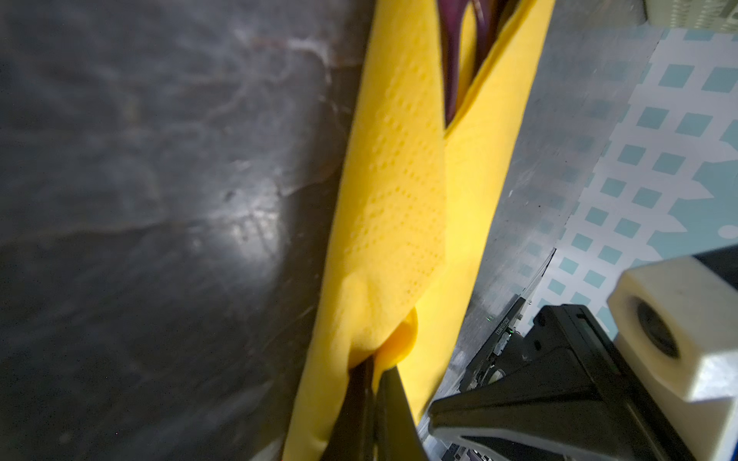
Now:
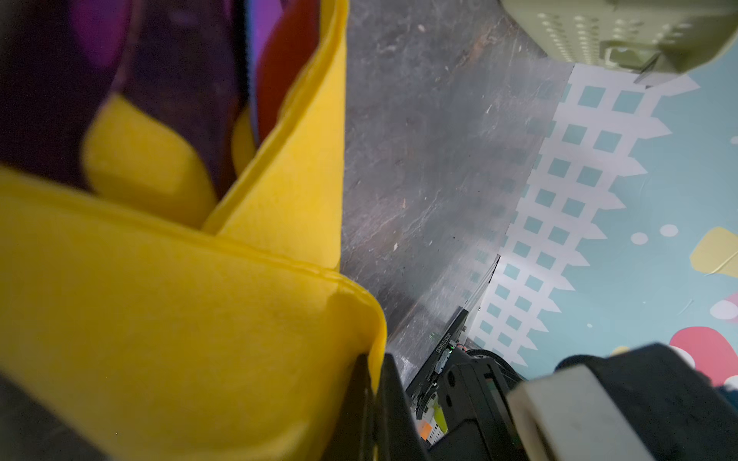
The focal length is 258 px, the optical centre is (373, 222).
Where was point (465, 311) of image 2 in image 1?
[522, 300]
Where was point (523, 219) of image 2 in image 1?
[586, 209]
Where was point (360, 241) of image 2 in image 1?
hidden
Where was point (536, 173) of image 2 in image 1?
[604, 160]
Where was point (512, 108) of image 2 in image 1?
[608, 75]
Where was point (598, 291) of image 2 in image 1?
hidden
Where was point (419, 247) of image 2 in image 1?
[520, 204]
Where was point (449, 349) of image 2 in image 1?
[508, 333]
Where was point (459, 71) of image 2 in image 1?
[592, 21]
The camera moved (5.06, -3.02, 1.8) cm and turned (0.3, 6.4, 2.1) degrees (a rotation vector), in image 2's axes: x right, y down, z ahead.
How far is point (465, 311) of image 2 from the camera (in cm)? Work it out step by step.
In image 1: (522, 300)
Lens distortion: small
Corrected for the turn = (522, 300) rotated by (-0.3, -6.4, -2.1) degrees = (489, 292)
Disparity in x = 489 - 465 = 24 px
Pixels from centre = 489 - 373 = 116 px
Depth = (focal length · move right - pixels from centre · move ahead) / disparity = (258 · 5.06 - 116 · 1.8) / 24 = (1305.48 - 208.8) / 24 = 1096.68 / 24 = 45.7 cm
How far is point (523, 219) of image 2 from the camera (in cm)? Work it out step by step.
In image 1: (586, 209)
Lens distortion: small
Corrected for the turn = (586, 209) rotated by (-0.3, -6.4, -2.1) degrees = (541, 205)
Disparity in x = 541 - 523 = 18 px
Pixels from centre = 541 - 373 = 168 px
Depth = (focal length · move right - pixels from centre · move ahead) / disparity = (258 · 5.06 - 168 · 1.8) / 18 = (1305.48 - 302.4) / 18 = 1003.08 / 18 = 55.7 cm
